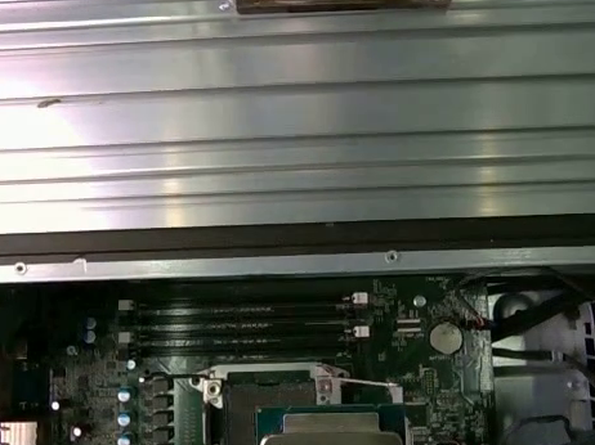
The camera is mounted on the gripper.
| closest between point (x=274, y=36) and point (x=80, y=347) | point (x=80, y=347) |
| depth reading for point (x=120, y=409) | 32 centimeters |
| farther one between point (x=425, y=224) and point (x=148, y=212) | point (x=148, y=212) |
| 3D distance between point (x=120, y=409) and point (x=49, y=1) | 32 centimeters |
| lens-to-point (x=49, y=1) distance | 40 centimeters |
